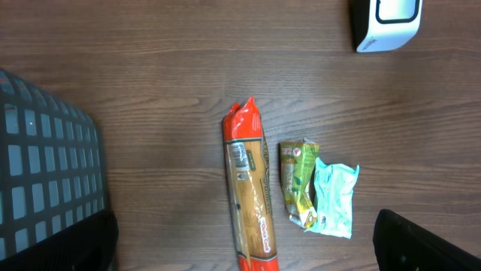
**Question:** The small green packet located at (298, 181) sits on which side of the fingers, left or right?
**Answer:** right

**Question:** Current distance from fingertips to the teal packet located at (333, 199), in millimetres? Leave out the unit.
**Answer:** 356

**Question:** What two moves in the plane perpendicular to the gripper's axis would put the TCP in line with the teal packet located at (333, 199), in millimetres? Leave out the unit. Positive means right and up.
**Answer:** [152, -203]

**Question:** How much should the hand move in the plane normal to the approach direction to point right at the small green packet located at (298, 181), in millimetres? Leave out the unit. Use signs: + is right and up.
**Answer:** [86, -153]

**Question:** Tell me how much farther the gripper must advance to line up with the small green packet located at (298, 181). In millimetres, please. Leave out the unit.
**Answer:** 234

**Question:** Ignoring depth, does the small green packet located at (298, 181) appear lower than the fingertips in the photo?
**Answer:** no

